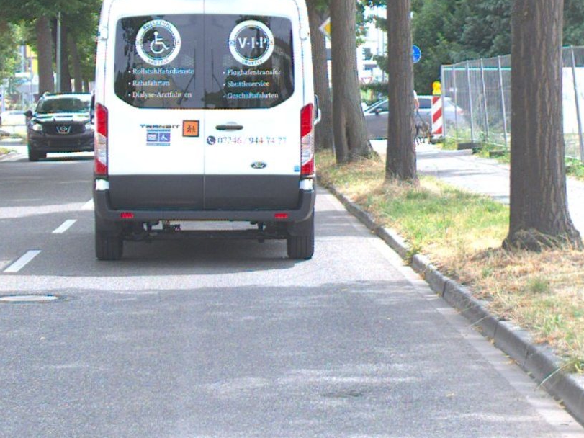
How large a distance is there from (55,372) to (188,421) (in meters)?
2.29

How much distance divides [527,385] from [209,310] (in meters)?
4.80

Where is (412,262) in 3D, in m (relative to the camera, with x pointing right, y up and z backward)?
(1.10, -0.39, -22.50)

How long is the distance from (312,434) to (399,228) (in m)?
15.2

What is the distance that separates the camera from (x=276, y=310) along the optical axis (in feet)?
57.7

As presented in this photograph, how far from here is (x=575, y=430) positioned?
11.4 metres

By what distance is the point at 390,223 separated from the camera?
2826cm

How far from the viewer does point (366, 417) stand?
11908mm

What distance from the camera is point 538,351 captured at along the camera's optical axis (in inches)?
559

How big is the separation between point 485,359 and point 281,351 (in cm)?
128

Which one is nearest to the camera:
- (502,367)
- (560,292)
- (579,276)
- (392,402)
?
(392,402)

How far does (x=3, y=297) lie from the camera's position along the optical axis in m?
18.7

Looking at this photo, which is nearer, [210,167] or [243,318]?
[243,318]

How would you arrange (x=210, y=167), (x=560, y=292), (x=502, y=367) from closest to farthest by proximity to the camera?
(x=502, y=367)
(x=560, y=292)
(x=210, y=167)

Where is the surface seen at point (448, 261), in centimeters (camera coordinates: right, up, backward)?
(130, -35, -2055)

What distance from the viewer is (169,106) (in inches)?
835

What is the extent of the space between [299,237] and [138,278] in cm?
214

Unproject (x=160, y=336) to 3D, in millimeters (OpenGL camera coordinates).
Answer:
(-837, -742, -15800)

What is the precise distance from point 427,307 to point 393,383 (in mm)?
4388

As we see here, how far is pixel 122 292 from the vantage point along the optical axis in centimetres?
1893

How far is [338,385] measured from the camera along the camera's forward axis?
1312 centimetres

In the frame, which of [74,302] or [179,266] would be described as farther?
[179,266]

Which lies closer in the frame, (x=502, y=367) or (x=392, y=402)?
(x=392, y=402)
